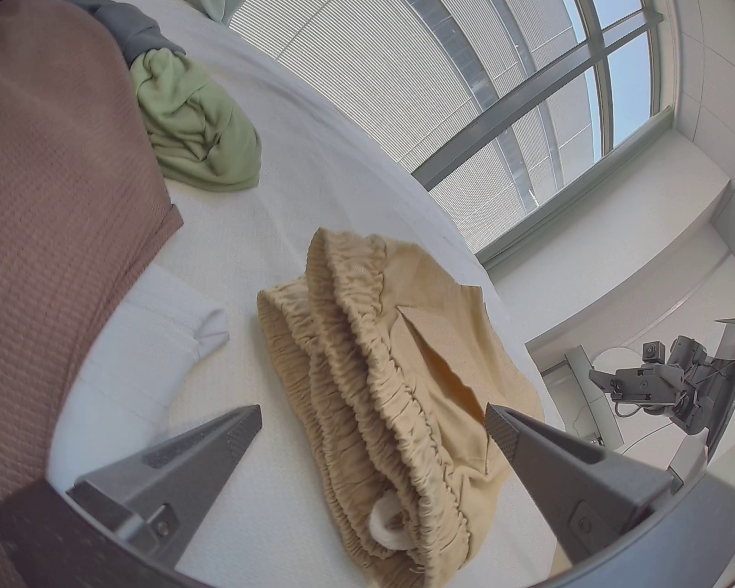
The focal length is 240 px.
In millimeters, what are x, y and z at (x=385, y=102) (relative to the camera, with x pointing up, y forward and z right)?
(956, 997, 91)

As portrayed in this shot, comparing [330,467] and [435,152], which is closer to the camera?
[330,467]

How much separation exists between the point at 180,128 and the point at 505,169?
1.868 meters

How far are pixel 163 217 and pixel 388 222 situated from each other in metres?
0.294

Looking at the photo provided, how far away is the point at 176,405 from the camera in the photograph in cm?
6.6

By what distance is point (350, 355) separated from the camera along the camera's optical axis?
3.33 inches

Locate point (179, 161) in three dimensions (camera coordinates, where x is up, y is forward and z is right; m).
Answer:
(0.076, 0.105, -0.108)

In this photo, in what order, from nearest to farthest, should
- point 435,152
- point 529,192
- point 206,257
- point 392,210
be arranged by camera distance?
1. point 206,257
2. point 392,210
3. point 435,152
4. point 529,192

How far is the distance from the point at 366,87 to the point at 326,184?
1071 millimetres

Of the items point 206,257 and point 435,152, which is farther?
point 435,152

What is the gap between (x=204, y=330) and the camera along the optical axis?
8.0 centimetres

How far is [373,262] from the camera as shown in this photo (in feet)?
0.342

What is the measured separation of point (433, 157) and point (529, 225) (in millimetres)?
1036

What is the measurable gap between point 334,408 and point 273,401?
3.0 cm

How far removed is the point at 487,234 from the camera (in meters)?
1.936

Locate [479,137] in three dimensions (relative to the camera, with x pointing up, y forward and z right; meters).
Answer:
(0.902, 1.153, 0.645)

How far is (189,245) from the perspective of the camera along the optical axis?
0.101 meters

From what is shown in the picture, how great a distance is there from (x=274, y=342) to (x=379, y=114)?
1.334 meters

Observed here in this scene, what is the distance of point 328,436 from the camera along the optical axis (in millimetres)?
84

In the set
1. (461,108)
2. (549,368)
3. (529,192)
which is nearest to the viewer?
(461,108)

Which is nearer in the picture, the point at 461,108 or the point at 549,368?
the point at 461,108

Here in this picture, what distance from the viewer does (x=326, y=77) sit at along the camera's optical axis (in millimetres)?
825

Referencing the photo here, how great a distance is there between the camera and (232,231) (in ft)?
0.416
